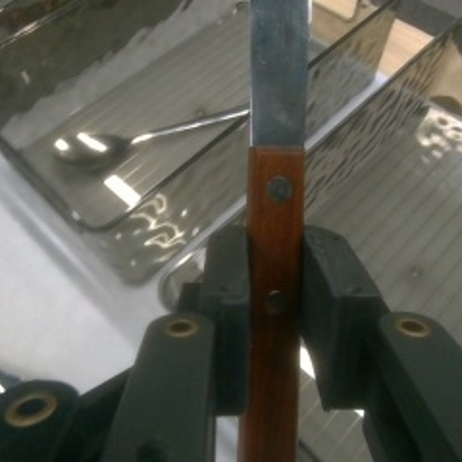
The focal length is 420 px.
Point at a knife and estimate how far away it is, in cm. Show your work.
Pixel: (272, 266)
Endpoints: (249, 230), (300, 231)
Apparent span = √((300 − 249)² + (231 − 230)²) = 51 px
Physical span ≈ 1.1 cm
Depth = focal length × physical span ÷ apparent span = 420 × 1.1 ÷ 51 = 9.1 cm
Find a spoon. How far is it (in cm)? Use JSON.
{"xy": [85, 149], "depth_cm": 28.7}
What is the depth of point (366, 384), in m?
0.070
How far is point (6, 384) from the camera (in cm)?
23.3
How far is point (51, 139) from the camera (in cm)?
31.4
